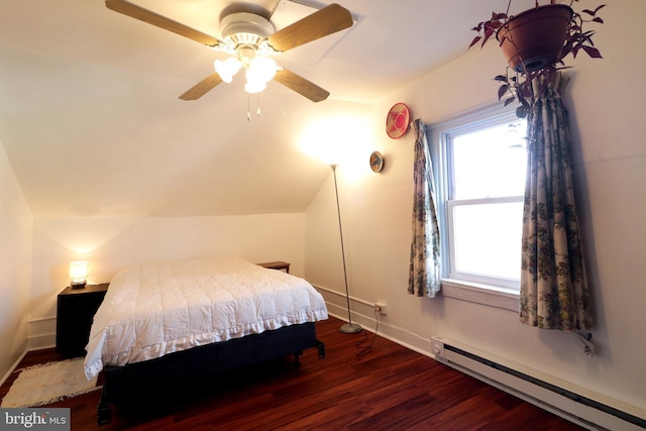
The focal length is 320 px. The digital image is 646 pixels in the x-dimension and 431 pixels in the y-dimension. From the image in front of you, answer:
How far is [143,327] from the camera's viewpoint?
2023mm

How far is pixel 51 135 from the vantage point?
106 inches

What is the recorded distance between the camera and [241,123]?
324 cm

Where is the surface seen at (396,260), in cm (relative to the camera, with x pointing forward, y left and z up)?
(319, -73, -45)

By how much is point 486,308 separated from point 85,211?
4.03 meters

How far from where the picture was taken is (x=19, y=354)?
2990 millimetres

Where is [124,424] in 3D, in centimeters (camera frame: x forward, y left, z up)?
(201, 124, -130)

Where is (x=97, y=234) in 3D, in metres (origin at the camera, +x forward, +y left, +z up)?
(3.63, 2.55, -0.22)

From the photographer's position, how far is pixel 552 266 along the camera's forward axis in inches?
74.6

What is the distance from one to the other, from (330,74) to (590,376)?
2.70 m

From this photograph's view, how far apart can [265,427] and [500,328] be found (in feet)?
5.70

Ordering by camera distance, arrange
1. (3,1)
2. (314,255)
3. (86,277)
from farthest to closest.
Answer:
(314,255) → (86,277) → (3,1)

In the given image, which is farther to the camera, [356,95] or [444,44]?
[356,95]

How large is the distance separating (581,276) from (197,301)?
95.0 inches

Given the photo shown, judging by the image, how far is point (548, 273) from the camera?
1.89 meters

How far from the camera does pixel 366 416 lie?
6.75ft

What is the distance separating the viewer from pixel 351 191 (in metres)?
3.79

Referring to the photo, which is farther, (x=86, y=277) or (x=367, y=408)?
(x=86, y=277)

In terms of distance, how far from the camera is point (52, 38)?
6.50 ft

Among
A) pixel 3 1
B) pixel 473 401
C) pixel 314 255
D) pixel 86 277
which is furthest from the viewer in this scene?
pixel 314 255

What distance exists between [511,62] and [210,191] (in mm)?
3422

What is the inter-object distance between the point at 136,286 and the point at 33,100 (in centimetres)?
161

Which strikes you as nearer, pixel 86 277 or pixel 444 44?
pixel 444 44
